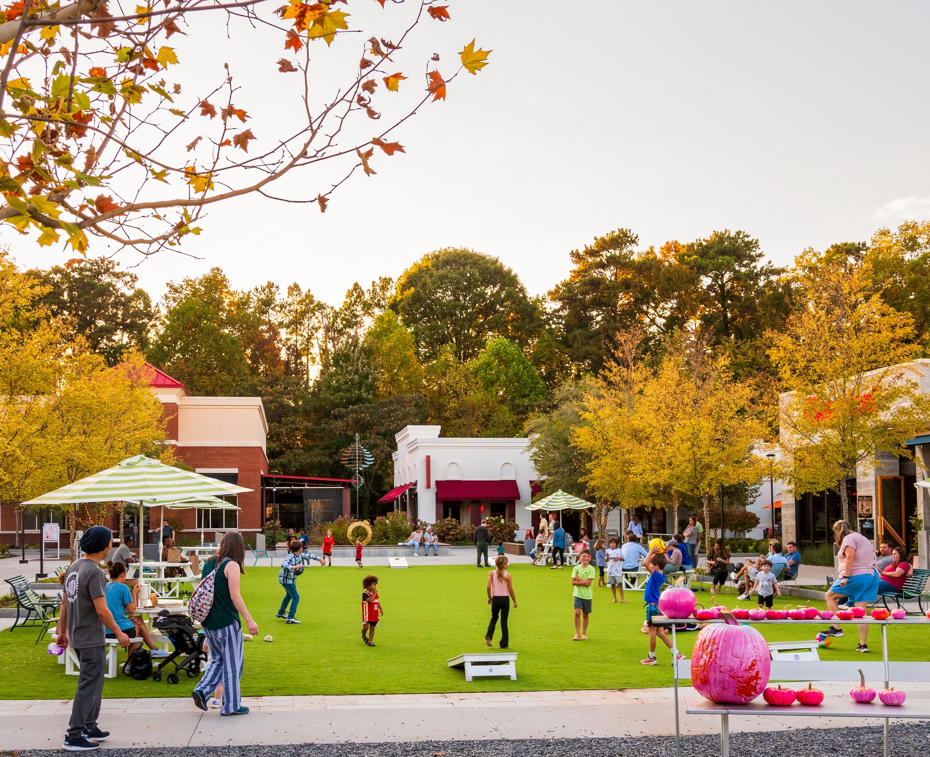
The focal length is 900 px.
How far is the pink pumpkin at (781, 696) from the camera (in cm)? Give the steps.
Edge pixels: (762, 695), (796, 695)
Real size ~ 23.9 cm
Apparent size = 796 - 762 = 34 px
Depth = focal length * real size / apparent size = 900 * 23.9 / 34 = 632.6 cm
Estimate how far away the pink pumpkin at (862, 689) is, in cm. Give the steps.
Edge pixels: (859, 669), (859, 703)
Real size ~ 24.7 cm
Apparent size = 703 - 669 = 34 px
Depth = focal length * real size / apparent size = 900 * 24.7 / 34 = 653.8 cm
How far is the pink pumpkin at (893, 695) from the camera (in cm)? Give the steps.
Edge pixels: (878, 697), (906, 697)
Real size ~ 20.1 cm
Apparent size = 906 - 878 = 28 px
Depth = focal length * real size / apparent size = 900 * 20.1 / 28 = 646.1 cm
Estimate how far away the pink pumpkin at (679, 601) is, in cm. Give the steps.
Edge pixels: (658, 603), (696, 603)
Real size ~ 33.5 cm
Apparent size = 696 - 658 = 38 px
Depth = focal length * real size / apparent size = 900 * 33.5 / 38 = 793.4 cm
